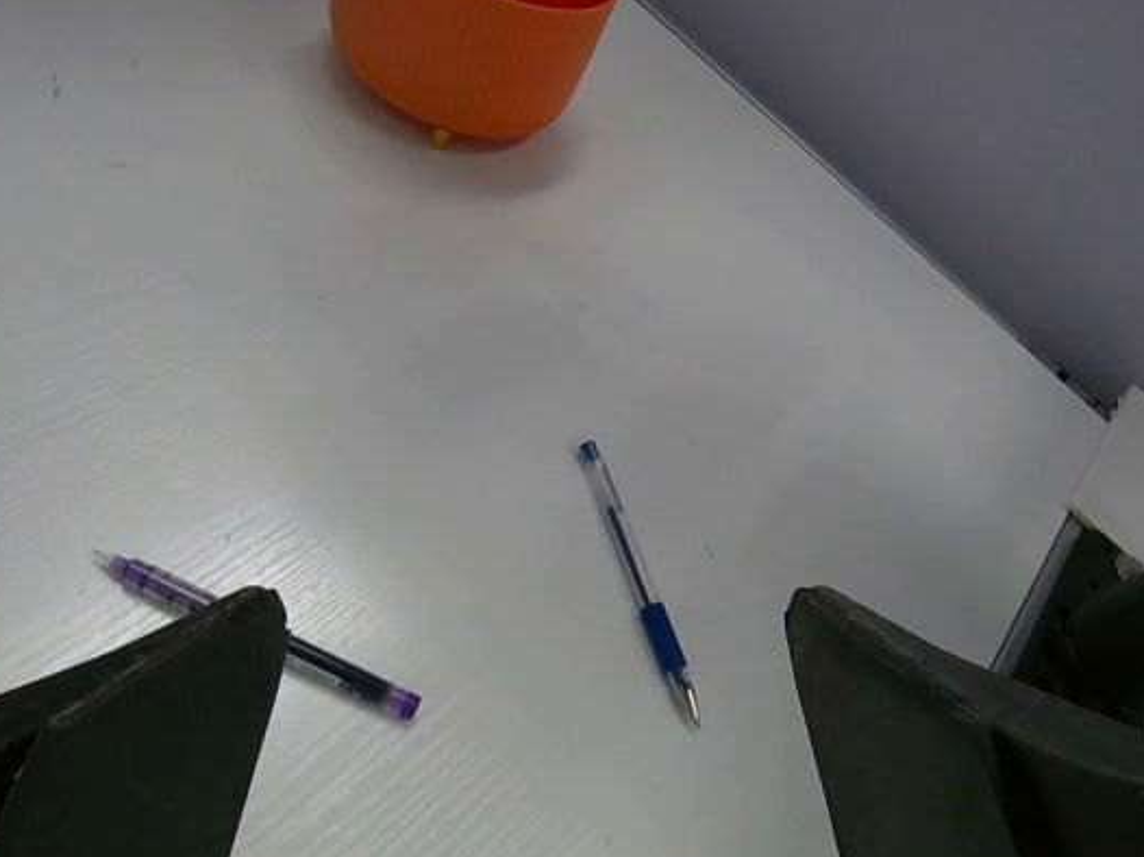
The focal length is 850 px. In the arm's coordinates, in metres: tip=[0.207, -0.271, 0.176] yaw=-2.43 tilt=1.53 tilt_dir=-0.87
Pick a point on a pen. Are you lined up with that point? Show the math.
Pen: pixel (655, 618)
Where the gripper would land if lowered straight down: (366, 842)
Offset right in the picture ≈ 0.106 m
Offset up in the picture ≈ 0.098 m
Picture right, in the arm's axes = (cos(yaw), sin(yaw)) = (cos(-2.43), sin(-2.43)) = (-0.757, -0.653)
Picture up, in the arm's axes = (-sin(yaw), cos(yaw)) = (0.653, -0.757)
Move = offset right × picture right + offset up × picture up = 0.106 × (-0.757, -0.653) + 0.098 × (0.653, -0.757) = (-0.016, -0.143) m
New position = tip + move = (0.207, -0.271) + (-0.016, -0.143) = (0.191, -0.414) m
Length of the move = √((-0.016)² + (-0.143)²) = 0.144 m
Lined up (within 0.02 m)? 0.144 ≥ 0.02, so no
